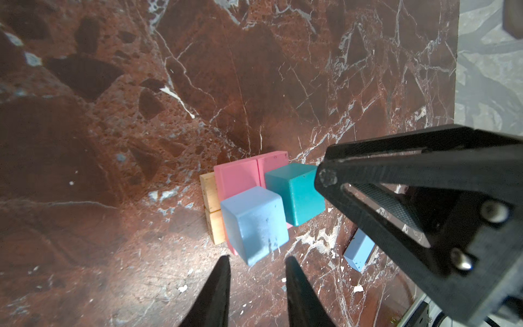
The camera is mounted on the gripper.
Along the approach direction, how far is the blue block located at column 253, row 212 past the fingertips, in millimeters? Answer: 16 millimeters
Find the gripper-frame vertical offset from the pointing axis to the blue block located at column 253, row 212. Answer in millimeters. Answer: 21 millimeters up
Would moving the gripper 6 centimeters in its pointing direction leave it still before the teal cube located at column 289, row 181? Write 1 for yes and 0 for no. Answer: 0
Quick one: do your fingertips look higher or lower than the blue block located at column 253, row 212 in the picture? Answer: lower
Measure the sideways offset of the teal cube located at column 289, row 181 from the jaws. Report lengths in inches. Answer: 0.7 inches right
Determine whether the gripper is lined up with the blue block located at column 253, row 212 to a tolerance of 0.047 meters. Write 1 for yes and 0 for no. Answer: 1
